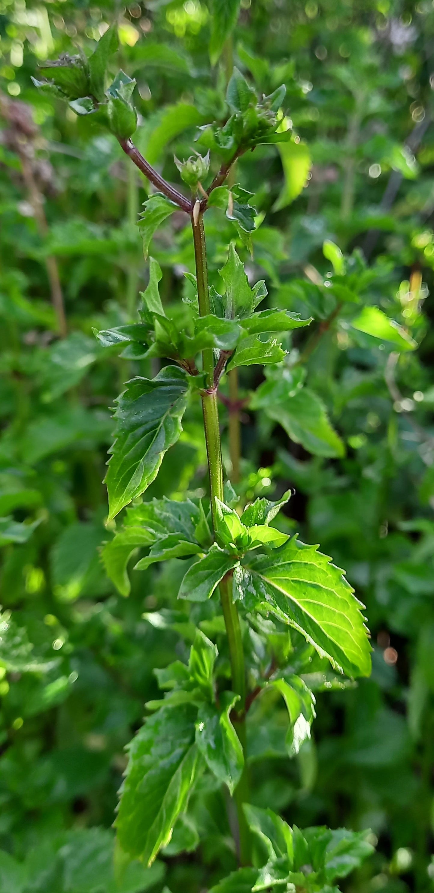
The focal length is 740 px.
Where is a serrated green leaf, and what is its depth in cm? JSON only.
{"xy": [156, 781], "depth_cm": 21.7}
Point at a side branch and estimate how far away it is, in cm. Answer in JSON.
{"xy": [156, 177], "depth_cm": 19.1}
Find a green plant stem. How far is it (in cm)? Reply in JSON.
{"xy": [218, 490], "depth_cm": 20.5}
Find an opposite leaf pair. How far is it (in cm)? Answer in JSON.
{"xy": [252, 571], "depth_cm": 20.7}
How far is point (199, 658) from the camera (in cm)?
22.6
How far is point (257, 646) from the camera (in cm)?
25.6
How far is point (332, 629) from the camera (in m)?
0.20
